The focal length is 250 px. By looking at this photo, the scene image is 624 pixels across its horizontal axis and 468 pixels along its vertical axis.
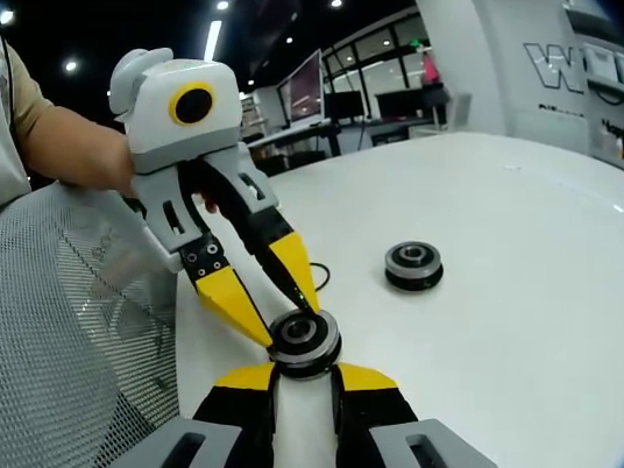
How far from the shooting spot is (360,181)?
418 millimetres

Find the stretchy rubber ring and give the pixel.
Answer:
(326,357)

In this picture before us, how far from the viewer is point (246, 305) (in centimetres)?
11.6

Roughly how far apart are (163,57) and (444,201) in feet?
1.061

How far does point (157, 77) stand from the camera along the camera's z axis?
0.093 meters

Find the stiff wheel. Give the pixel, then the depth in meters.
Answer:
(303, 340), 0.117 meters

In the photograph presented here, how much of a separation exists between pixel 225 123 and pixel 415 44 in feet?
11.160

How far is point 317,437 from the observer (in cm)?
8.4

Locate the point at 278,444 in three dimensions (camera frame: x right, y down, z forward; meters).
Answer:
(-0.015, 0.097, 0.083)

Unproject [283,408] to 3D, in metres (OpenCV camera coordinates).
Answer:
(-0.014, 0.088, 0.101)

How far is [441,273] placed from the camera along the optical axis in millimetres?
154

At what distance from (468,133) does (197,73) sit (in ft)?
3.699

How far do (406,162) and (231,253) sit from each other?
0.413m

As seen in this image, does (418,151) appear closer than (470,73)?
Yes

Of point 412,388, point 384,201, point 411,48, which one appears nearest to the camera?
point 412,388

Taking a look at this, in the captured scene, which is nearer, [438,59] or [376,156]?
[376,156]

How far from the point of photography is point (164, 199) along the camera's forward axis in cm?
12.5

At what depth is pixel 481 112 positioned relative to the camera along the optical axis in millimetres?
1576

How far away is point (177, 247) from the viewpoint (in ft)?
0.383
